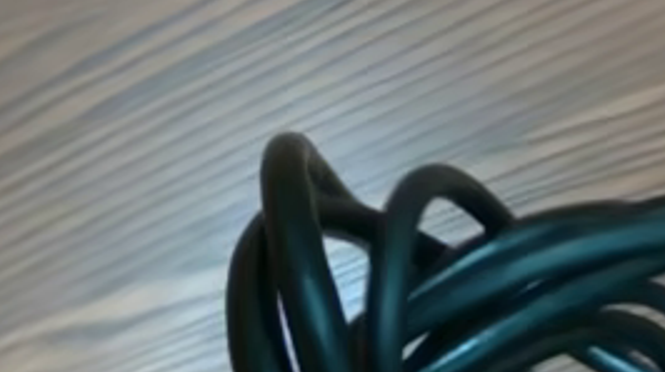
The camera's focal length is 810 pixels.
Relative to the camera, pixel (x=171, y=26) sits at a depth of 0.365 m.
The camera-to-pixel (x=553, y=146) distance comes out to 0.361 m.
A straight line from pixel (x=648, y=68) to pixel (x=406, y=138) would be 0.120 m long.
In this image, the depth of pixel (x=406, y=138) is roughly 0.357 m.
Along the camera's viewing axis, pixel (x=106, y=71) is 0.358 m out.
